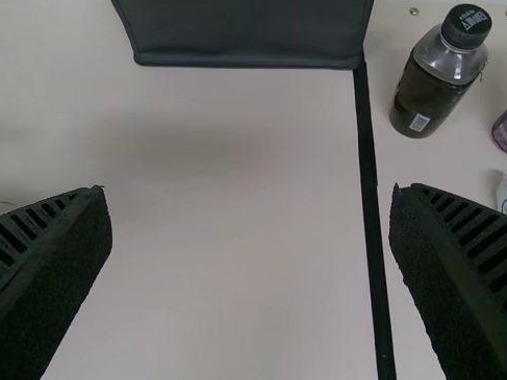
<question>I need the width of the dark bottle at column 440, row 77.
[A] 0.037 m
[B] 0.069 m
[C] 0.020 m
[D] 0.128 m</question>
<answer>[B]</answer>
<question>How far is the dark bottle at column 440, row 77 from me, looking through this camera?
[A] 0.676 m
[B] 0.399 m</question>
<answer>[B]</answer>
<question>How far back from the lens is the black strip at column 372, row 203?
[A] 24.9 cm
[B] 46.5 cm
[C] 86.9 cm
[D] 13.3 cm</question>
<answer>[B]</answer>
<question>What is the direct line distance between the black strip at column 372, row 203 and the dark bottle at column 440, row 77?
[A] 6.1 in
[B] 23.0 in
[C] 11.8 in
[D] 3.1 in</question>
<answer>[A]</answer>
